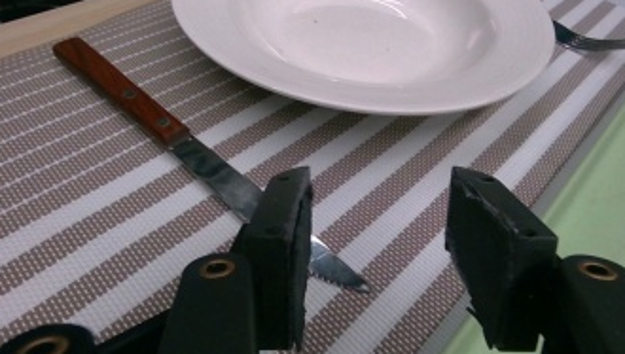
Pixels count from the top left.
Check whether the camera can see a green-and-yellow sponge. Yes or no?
no
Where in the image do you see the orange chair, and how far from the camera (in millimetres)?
not in view
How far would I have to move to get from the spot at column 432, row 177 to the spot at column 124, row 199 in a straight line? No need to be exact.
roughly 135mm
